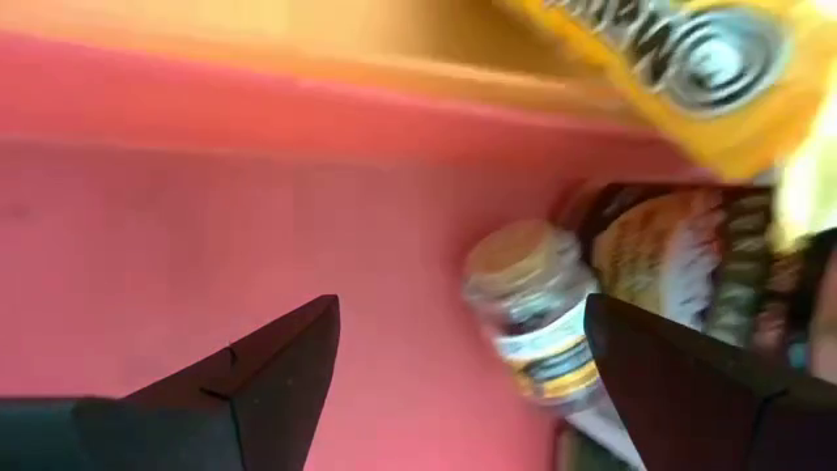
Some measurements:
Input: Suppose the image is a map with north at the top. Is the small jar at pixel <536, 321> north of the yellow packet at pixel <654, 52>?
Output: No.
Input: Rotate this image 180 degrees: would the small jar at pixel <536, 321> then appear lower than the yellow packet at pixel <654, 52>?
Output: No.
